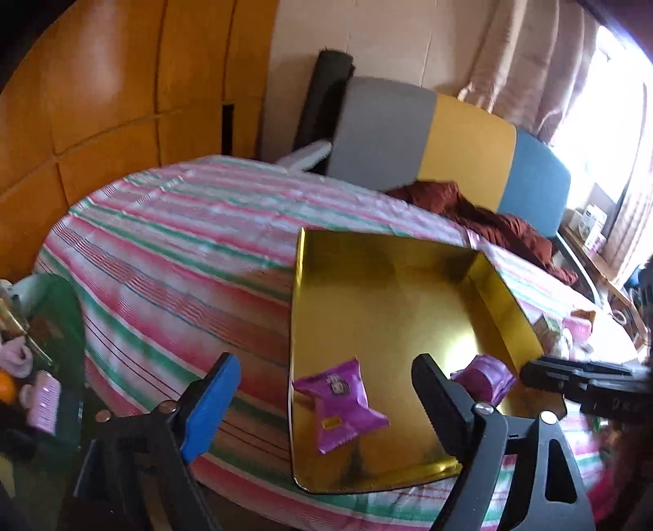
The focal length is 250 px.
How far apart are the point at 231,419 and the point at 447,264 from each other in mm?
344

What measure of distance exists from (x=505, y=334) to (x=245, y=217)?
438mm

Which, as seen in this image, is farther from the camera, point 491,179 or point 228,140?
point 228,140

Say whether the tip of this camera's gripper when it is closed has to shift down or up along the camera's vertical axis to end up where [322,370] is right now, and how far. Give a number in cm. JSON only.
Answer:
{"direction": "down", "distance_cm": 4.3}

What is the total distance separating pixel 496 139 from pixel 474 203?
1.034 feet

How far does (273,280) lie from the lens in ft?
0.98

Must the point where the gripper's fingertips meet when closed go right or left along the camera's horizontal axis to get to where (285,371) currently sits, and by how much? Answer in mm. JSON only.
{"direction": "left", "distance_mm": 36}

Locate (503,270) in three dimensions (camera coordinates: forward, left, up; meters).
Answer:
(0.403, -0.350, 0.031)

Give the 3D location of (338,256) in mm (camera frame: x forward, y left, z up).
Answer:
(331, -18, 38)

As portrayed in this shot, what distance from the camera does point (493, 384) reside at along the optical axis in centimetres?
17.9

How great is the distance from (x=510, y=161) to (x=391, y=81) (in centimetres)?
60.2

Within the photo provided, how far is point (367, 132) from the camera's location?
2.890ft

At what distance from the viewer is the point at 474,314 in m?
0.30

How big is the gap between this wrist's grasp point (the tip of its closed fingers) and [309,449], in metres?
0.10

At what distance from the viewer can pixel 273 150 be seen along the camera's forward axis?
1.30m

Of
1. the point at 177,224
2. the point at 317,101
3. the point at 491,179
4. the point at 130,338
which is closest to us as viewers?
the point at 130,338

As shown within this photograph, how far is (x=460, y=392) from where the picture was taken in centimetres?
7.6

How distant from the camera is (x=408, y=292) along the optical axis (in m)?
0.31

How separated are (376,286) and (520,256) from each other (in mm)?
515

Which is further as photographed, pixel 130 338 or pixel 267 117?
pixel 267 117

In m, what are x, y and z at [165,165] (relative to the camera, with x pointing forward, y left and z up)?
(0.694, 0.577, 0.435)

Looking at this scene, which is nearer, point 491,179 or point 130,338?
point 130,338

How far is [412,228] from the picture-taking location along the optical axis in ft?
1.45

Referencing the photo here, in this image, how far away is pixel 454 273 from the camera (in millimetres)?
356

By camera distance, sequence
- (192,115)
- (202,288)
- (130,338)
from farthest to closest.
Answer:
1. (192,115)
2. (202,288)
3. (130,338)

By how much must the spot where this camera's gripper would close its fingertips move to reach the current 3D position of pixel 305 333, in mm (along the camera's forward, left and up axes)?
(119, 19, -13)

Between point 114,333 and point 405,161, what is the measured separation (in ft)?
3.44
